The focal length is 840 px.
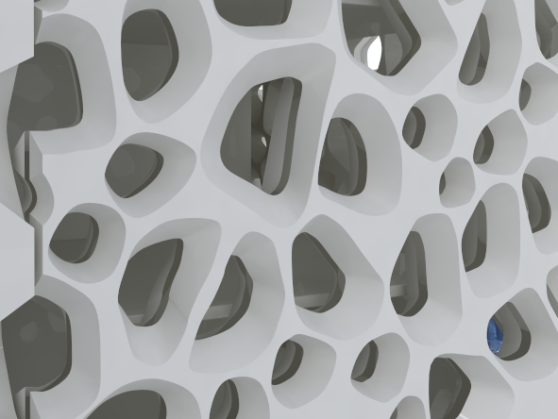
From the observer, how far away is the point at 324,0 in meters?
1.14

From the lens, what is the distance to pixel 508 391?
4.59 ft

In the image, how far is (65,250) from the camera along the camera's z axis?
1.76 metres

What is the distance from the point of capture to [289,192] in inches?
46.1

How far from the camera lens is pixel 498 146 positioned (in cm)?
140

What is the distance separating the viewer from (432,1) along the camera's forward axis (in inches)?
49.1

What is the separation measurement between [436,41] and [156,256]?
732mm

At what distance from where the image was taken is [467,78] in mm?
1410

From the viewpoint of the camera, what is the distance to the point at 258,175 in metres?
2.51

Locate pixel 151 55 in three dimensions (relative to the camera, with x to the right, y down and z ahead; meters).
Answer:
(-0.31, -0.38, 2.00)

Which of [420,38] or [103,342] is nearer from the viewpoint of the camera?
[103,342]

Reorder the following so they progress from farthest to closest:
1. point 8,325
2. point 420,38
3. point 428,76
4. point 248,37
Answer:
1. point 8,325
2. point 420,38
3. point 428,76
4. point 248,37

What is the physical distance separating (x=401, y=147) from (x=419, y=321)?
281 millimetres

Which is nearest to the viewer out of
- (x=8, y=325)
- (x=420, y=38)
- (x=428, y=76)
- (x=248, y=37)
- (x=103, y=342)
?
(x=103, y=342)

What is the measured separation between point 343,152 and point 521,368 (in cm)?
83

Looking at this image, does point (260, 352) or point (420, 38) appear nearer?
point (260, 352)

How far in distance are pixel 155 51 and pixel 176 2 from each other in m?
0.99

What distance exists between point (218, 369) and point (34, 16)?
499 millimetres

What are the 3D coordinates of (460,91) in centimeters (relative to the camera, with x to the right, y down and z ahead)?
(28, -18, 131)

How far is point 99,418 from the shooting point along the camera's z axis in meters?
2.01

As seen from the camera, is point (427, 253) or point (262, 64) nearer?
point (262, 64)

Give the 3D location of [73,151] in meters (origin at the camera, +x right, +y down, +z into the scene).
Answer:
(-0.24, -0.07, 0.95)

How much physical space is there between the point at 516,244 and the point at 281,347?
114 centimetres
